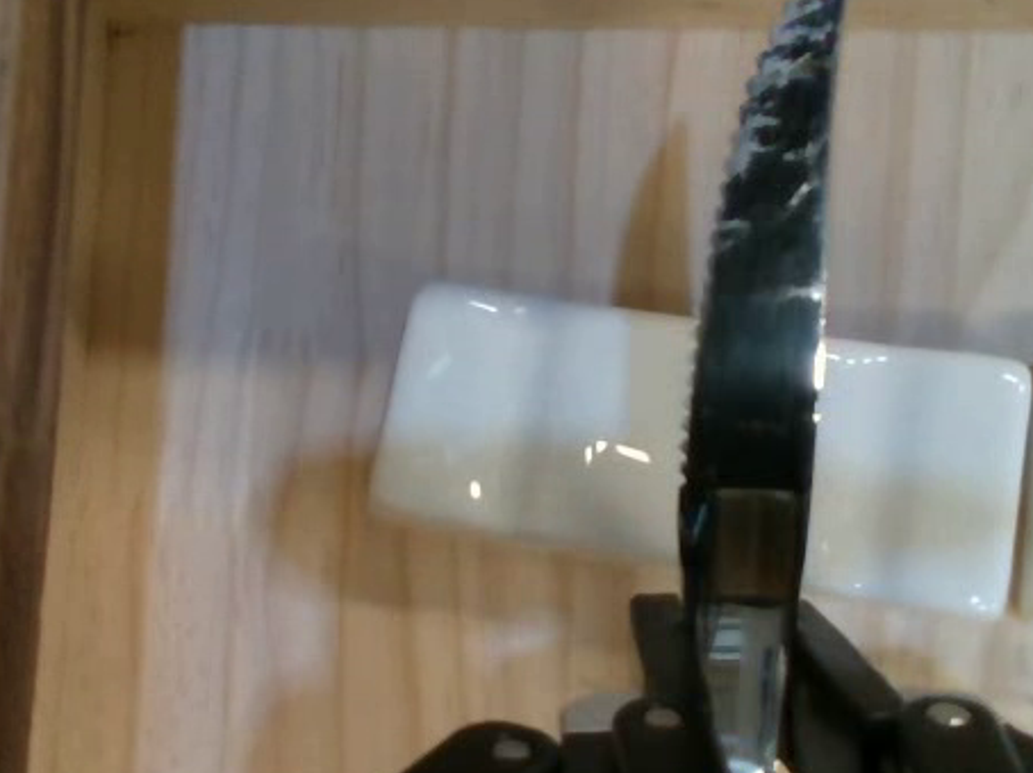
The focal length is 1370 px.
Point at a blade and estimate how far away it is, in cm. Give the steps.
Pixel: (761, 330)
Opposite edges: (699, 351), (821, 363)
Apparent size = sqrt((821 - 699)^2 + (363 - 351)^2) = 123 px
Physical size: about 1.3 cm
Depth = focal length * physical size / apparent size = 1370 * 1.3 / 123 = 14.5 cm
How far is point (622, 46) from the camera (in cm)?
24.9
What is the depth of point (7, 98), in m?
0.15
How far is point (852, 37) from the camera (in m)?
0.24
